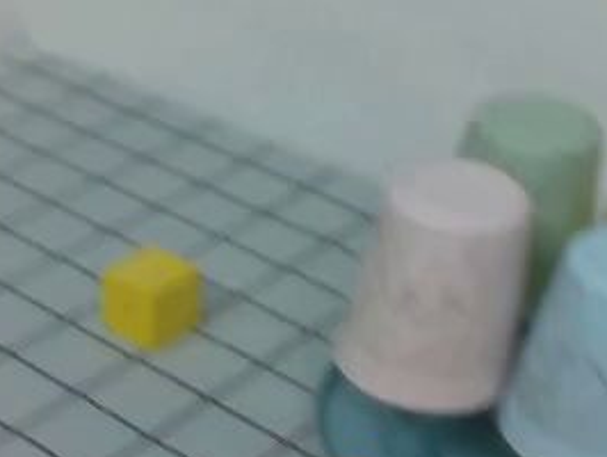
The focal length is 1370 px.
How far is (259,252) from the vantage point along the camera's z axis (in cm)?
72.3

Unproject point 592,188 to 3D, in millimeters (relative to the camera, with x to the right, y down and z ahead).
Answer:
(116, -16, 570)

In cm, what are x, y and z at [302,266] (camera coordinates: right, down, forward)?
(-0.1, 2.0, 71.3)

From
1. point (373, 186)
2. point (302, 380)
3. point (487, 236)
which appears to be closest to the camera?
point (487, 236)

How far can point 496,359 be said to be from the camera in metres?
0.537

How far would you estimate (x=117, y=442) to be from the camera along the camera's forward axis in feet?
1.921

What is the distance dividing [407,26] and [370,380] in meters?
0.263

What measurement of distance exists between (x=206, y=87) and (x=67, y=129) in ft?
0.300

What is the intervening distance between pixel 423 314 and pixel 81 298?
0.702ft

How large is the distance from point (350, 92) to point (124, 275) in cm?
21.0

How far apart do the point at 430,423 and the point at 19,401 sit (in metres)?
0.181

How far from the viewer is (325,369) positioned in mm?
639

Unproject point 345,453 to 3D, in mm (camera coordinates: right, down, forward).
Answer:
(18, 95, 578)

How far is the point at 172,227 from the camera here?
0.736m

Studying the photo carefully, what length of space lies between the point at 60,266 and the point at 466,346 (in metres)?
0.251

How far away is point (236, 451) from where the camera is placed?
1.923ft

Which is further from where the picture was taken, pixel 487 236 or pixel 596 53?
pixel 596 53

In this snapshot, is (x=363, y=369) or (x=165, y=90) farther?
(x=165, y=90)

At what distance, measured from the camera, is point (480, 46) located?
28.72 inches

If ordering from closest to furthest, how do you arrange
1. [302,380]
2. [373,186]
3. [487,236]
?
[487,236], [302,380], [373,186]

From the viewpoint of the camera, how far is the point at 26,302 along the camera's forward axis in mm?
666

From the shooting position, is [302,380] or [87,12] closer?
[302,380]

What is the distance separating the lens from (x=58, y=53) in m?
0.915
